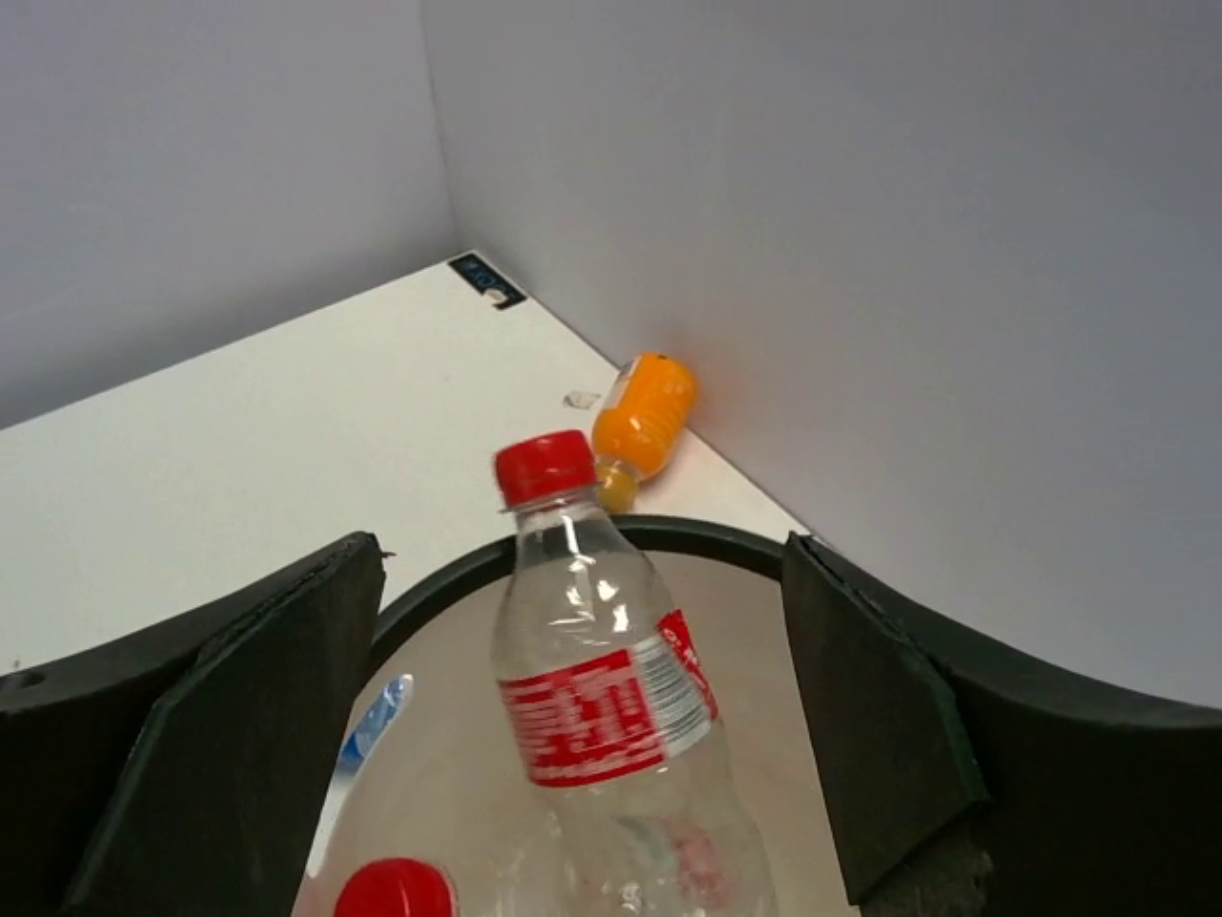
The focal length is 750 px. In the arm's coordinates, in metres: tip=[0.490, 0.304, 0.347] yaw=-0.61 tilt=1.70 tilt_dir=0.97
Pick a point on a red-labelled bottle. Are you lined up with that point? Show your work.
Red-labelled bottle: pixel (604, 686)
Where the gripper would land, going straight down: (580, 728)
Error right in the picture: about 0.006 m
Error up in the picture: about 0.009 m
Picture right, in the arm's axes = (cos(yaw), sin(yaw)) = (cos(-0.61), sin(-0.61)) = (0.820, -0.573)
Picture up, in the arm's axes = (-sin(yaw), cos(yaw)) = (0.573, 0.820)
Move = error right * picture right + error up * picture up = 0.006 * (0.820, -0.573) + 0.009 * (0.573, 0.820) = (0.010, 0.004) m
Target = tip + move = (0.490, 0.304) + (0.010, 0.004) = (0.500, 0.308) m
Length of the move = sqrt(0.010^2 + 0.004^2) = 0.011 m
Lined up (within 0.02 m)? 0.011 < 0.02, so yes
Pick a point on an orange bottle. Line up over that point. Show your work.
Orange bottle: pixel (638, 425)
Where the gripper would land, going straight down: (580, 728)
Error right in the picture: about 0.030 m
Error up in the picture: about 0.322 m
Picture right, in the arm's axes = (cos(yaw), sin(yaw)) = (cos(-0.61), sin(-0.61)) = (0.820, -0.573)
Picture up, in the arm's axes = (-sin(yaw), cos(yaw)) = (0.573, 0.820)
Move = error right * picture right + error up * picture up = 0.030 * (0.820, -0.573) + 0.322 * (0.573, 0.820) = (0.209, 0.247) m
Target = tip + move = (0.490, 0.304) + (0.209, 0.247) = (0.699, 0.551) m
Length of the move = sqrt(0.209^2 + 0.247^2) = 0.324 m
Lined up already (within 0.02 m)? 0.324 >= 0.02, so no
